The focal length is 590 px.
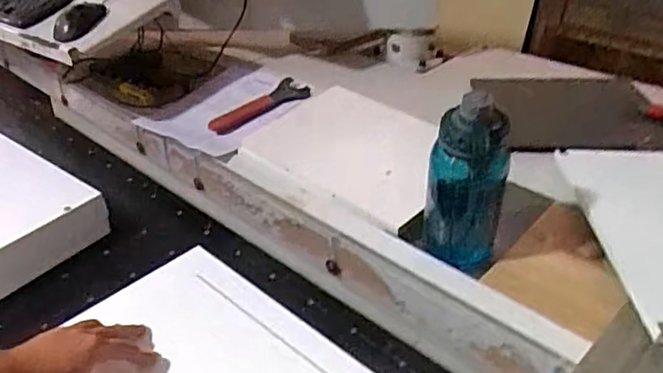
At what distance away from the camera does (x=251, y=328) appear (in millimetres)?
737

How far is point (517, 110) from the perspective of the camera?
3.567 ft

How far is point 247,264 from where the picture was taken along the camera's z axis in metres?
0.95

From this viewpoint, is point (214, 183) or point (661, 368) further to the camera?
point (214, 183)

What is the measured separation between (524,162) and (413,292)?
0.31 metres

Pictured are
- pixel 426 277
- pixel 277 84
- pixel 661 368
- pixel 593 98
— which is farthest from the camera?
pixel 277 84

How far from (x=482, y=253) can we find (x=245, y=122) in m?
0.52

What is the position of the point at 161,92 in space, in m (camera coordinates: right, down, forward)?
(-0.349, -0.195, 1.188)

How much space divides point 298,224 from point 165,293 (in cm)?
21.5

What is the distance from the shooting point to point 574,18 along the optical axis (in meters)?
2.03

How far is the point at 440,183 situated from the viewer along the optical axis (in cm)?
74.7

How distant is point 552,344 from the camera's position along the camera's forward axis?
2.147ft

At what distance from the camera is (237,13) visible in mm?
1520

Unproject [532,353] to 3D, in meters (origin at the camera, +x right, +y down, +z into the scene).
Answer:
(0.210, 0.177, 0.662)

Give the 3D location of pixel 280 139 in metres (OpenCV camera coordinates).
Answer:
(-0.086, -0.078, 0.985)

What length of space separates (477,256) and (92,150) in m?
0.90

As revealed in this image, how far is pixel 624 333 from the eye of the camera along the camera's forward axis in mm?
647

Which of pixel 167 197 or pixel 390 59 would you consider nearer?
pixel 167 197

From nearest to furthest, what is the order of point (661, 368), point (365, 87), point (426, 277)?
1. point (661, 368)
2. point (426, 277)
3. point (365, 87)

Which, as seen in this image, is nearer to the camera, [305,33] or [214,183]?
[214,183]

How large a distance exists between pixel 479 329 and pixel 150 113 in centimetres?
72.2

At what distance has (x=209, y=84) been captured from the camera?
1160 mm

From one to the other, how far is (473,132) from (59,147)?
1074 mm
